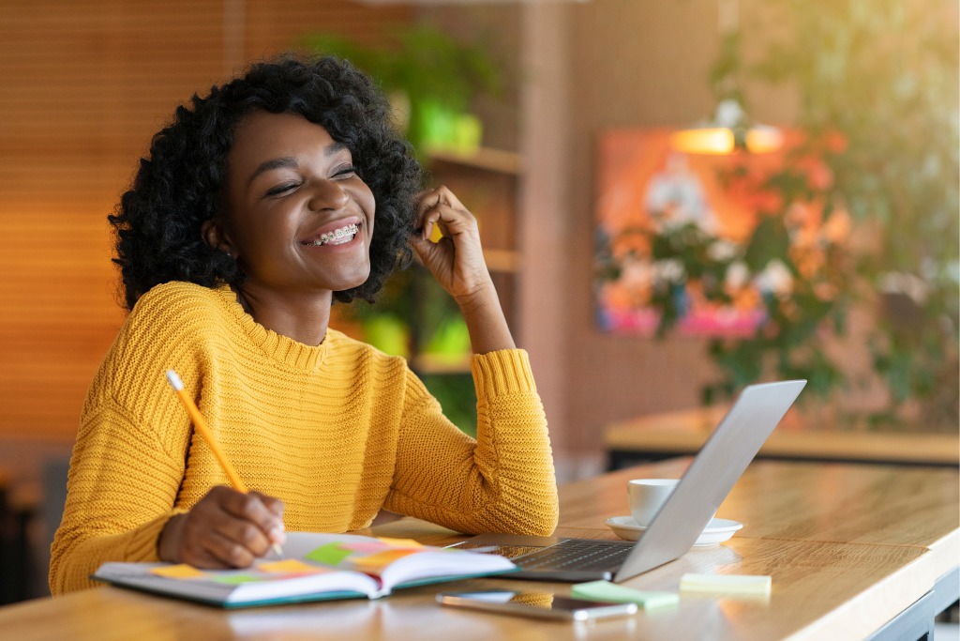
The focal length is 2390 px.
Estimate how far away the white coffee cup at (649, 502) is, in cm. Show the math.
Endpoints: (627, 484), (678, 484)
Physical size ≈ 4.6 cm
Size in the image = 678 - 627 = 51 px
Depth = focal length * physical size / size in the image = 2390 * 4.6 / 51 = 215.6 cm
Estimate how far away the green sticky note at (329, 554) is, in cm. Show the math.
Endpoints: (305, 557), (352, 551)
Physical size ≈ 3.7 cm
Size in the image = sqrt((352 - 305)^2 + (557 - 551)^2) = 47 px
Depth = focal length * physical size / size in the image = 2390 * 3.7 / 47 = 188.1 cm
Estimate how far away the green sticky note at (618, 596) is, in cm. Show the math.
Endpoints: (572, 586), (677, 603)
Physical size ≈ 8.2 cm
Size in the image = sqrt((677 - 572)^2 + (603 - 586)^2) = 106 px
Depth = focal length * physical size / size in the image = 2390 * 8.2 / 106 = 184.9 cm
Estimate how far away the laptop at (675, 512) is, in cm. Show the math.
Endpoints: (479, 552), (803, 380)
Physical size ≈ 30.4 cm
Size in the image = sqrt((803 - 479)^2 + (552 - 380)^2) = 367 px
Depth = focal length * physical size / size in the image = 2390 * 30.4 / 367 = 198.0 cm
